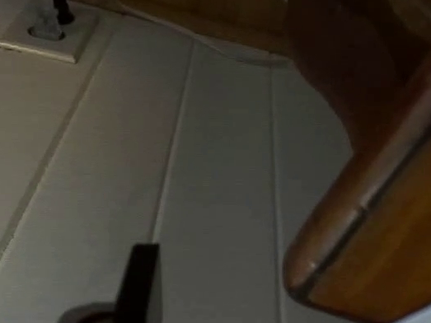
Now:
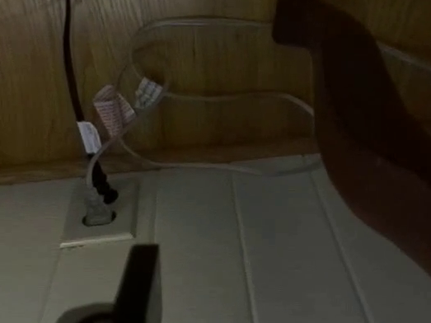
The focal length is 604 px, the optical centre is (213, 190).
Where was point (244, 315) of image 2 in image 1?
[159, 165]
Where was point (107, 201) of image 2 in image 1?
[60, 20]
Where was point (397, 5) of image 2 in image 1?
out of view
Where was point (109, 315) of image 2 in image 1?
on the gripper
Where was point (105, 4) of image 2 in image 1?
out of view
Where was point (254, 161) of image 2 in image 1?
[221, 40]
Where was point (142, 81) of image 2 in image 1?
out of view
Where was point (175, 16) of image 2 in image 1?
out of view
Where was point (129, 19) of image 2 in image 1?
out of view
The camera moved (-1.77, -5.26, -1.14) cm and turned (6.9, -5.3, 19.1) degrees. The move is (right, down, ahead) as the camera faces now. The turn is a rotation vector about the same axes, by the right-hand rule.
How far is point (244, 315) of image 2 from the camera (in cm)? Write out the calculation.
Match in image 1: (159, 165)
Lens distortion: small
Corrected for the turn = (159, 165) rotated by (-6.9, 5.3, -19.1) degrees = (221, 246)
Parallax in y = 246 - 315 = -69 px
Pixels from centre = 246 - 190 = 56 px
Depth = (focal length * move down - pixels from centre * move ahead) / parallax = (604 * (-5.26) - 56 * (-1.14)) / (-69) = (-3177.04 - (-63.84)) / (-69) = -3113.2 / (-69) = 45.1 cm
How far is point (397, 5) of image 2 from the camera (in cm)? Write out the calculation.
Match in image 1: out of view, so can't triangulate
Depth ~ 60.0 cm
